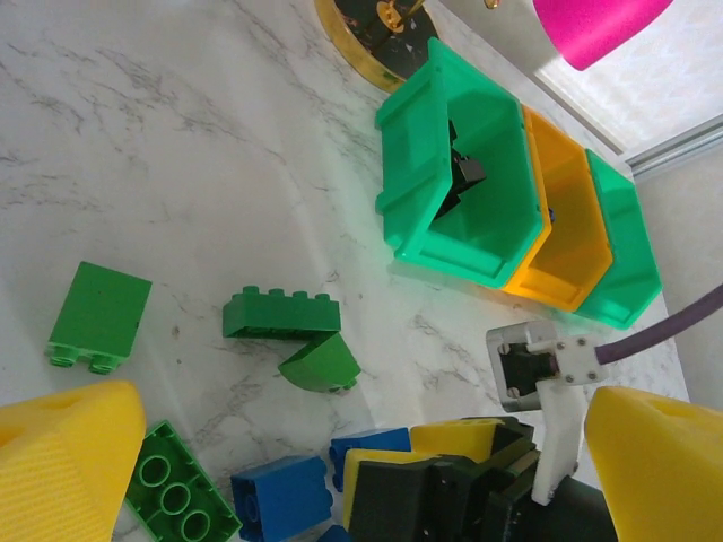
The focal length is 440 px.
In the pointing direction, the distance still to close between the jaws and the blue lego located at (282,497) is 65 millimetres.
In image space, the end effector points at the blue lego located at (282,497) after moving down.
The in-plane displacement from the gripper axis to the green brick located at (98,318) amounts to 118 millimetres left and 42 millimetres down.
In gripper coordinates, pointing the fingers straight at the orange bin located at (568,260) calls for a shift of 214 millimetres right and 149 millimetres down.
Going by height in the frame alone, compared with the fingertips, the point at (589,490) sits lower.
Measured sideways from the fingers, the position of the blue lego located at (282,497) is 40 millimetres left.
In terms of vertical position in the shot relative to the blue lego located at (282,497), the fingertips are further up.
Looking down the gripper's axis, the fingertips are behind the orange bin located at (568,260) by 346 millimetres.
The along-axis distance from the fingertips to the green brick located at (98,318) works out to 87 millimetres.
